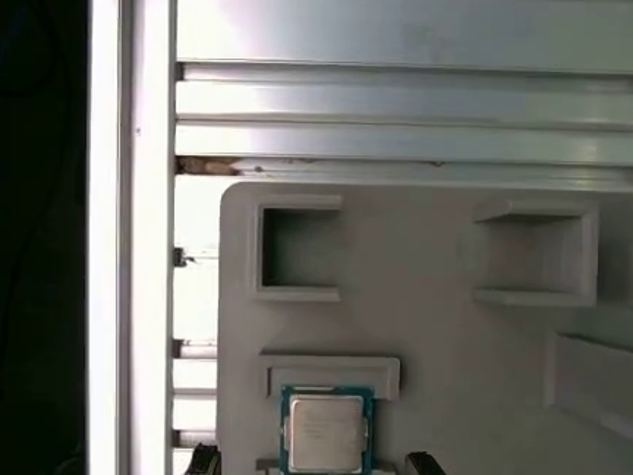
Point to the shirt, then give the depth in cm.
not in frame
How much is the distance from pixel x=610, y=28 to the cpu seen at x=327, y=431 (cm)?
21 cm
